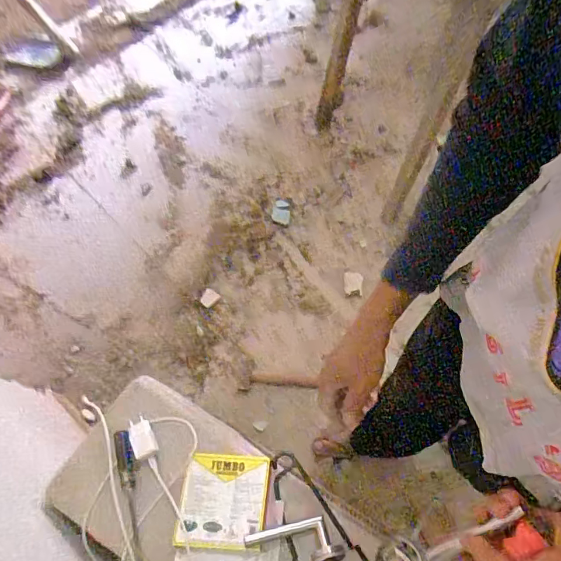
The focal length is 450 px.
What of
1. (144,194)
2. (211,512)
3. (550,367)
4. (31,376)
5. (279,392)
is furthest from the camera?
(144,194)

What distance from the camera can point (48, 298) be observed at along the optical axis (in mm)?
1453

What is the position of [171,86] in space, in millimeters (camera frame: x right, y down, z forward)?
(-377, -694, 1737)

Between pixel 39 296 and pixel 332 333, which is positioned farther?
pixel 39 296

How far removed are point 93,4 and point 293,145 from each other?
1.127m

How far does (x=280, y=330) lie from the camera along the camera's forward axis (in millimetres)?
1350

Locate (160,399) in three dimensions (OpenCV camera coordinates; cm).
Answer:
(-20.6, 21.2, 81.6)

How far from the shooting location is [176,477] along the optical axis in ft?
2.382

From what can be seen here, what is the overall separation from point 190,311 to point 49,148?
900 mm

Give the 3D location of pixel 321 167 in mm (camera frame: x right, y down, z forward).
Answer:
(142, -363, 1481)

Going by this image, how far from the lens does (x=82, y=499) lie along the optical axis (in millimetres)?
749

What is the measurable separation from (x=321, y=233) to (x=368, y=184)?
22.0cm

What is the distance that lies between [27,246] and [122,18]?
1.018m

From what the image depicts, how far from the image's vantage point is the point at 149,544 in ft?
2.265

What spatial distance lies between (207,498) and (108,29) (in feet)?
6.271

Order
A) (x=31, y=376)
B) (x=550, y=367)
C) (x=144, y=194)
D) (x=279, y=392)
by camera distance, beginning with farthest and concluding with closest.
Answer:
(x=144, y=194) > (x=31, y=376) > (x=279, y=392) > (x=550, y=367)

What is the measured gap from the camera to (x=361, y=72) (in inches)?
58.10

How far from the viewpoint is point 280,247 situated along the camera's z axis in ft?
4.775

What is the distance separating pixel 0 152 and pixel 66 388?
36.07 inches

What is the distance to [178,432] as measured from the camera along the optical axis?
76.3 cm

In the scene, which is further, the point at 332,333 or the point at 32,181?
the point at 32,181

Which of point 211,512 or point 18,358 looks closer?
point 211,512

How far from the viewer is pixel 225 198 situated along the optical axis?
4.988ft
